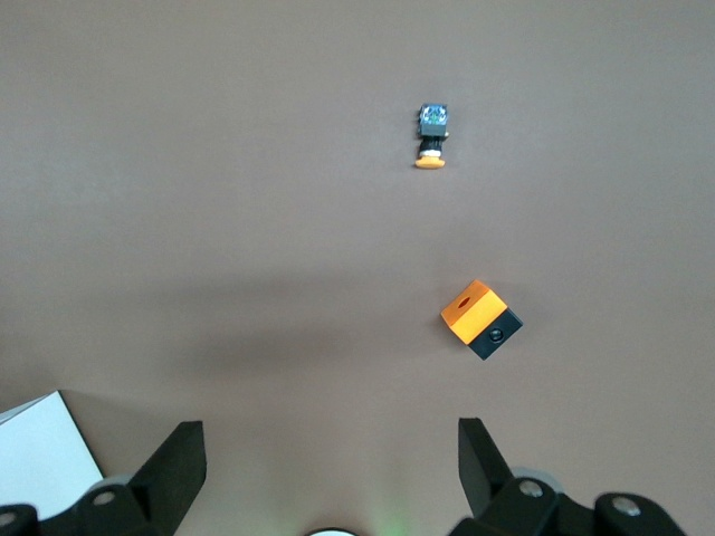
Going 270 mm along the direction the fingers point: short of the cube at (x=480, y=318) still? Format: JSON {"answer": true}
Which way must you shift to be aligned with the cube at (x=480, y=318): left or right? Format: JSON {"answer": "right"}
